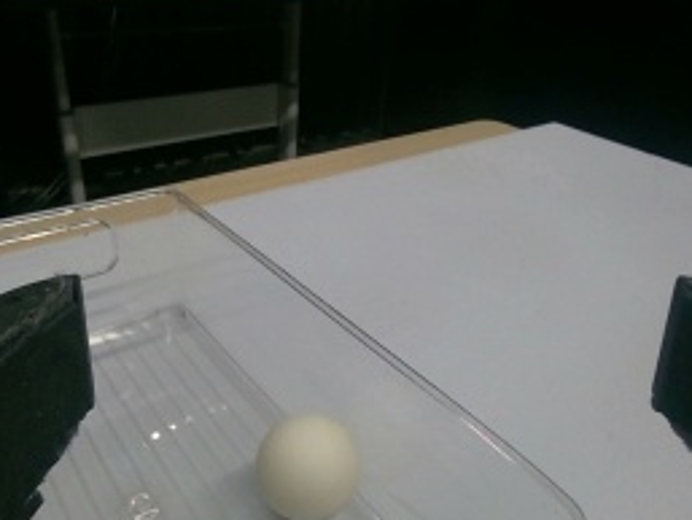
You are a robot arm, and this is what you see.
<question>Report the depth value at the spot at <582, 351>. Report lengths in millimeters.</question>
<answer>approximately 355 millimetres</answer>
<question>At which pixel can you see a small white ball, and how far away, in millimeters?</question>
<answer><308, 467>, 215 millimetres</answer>
